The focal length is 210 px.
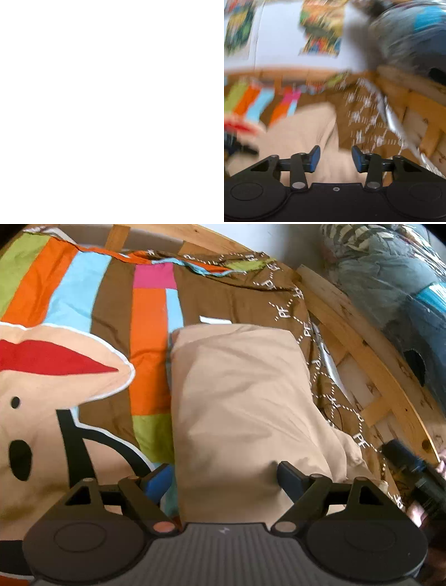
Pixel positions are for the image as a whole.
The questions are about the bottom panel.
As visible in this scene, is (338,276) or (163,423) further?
(338,276)

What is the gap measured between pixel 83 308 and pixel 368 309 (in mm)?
588

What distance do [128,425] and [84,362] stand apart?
106 millimetres

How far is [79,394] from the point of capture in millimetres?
189

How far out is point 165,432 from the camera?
22.8cm

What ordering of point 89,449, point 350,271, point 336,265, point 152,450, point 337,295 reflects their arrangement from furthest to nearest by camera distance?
1. point 337,295
2. point 336,265
3. point 350,271
4. point 152,450
5. point 89,449

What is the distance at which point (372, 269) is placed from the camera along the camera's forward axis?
0.946 feet

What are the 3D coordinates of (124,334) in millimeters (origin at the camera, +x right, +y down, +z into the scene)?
(-146, -117, 255)

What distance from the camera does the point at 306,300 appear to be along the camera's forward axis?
519 millimetres

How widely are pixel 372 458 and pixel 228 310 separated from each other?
1.303ft

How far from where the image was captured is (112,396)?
0.703 feet

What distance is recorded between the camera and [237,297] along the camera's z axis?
0.40 metres

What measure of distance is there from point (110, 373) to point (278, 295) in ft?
1.32

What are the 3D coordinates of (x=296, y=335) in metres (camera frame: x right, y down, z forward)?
(0.155, -0.178, 0.409)

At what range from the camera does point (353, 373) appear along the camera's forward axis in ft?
1.50

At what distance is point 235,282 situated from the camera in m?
0.40

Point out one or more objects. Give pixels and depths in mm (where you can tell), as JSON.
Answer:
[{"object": "folded beige garment", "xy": [242, 402]}, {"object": "bedspread", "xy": [117, 308], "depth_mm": 260}]

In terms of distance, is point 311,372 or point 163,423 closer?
point 163,423
